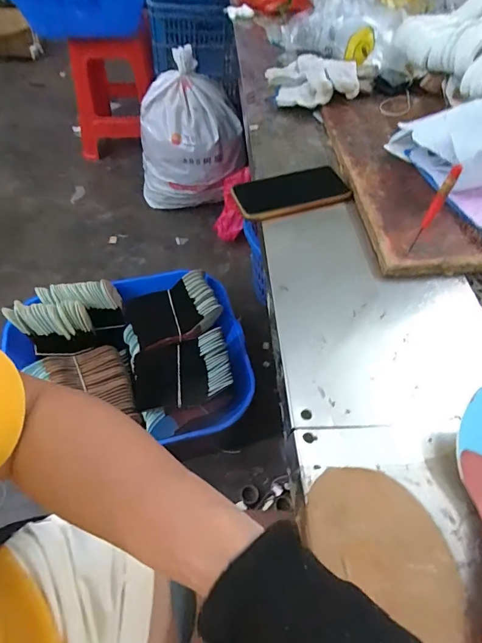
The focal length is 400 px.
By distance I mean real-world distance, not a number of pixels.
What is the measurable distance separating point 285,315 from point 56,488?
0.906 feet

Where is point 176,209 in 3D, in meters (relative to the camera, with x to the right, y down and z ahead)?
(-0.261, -0.455, 1.643)

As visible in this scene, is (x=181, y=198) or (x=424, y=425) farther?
(x=181, y=198)

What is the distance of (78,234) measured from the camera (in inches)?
64.63

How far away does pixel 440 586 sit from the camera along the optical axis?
0.293 m

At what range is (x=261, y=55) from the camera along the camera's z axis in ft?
3.067

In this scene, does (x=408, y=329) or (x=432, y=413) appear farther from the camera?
(x=408, y=329)

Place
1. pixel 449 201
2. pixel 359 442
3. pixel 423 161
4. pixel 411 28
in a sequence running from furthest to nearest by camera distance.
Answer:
pixel 411 28
pixel 423 161
pixel 449 201
pixel 359 442

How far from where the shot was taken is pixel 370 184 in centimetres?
56.4

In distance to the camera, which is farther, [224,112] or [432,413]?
[224,112]

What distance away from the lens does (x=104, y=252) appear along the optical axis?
1593 millimetres

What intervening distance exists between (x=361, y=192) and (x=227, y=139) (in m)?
0.962

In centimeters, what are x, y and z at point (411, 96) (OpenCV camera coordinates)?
(30.7, -40.6, 72.9)

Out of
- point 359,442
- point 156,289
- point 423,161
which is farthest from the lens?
point 156,289

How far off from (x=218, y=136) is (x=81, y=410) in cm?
132.1

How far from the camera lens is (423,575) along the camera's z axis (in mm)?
298

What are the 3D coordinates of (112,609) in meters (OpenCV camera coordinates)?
(-0.119, 0.269, 0.376)

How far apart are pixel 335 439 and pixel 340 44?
765 mm

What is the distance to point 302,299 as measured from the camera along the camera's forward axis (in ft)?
1.515

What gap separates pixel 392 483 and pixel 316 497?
0.067 m

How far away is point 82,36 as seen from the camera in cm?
158.8

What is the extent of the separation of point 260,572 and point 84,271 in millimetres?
1443

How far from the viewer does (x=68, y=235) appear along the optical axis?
1.654 meters
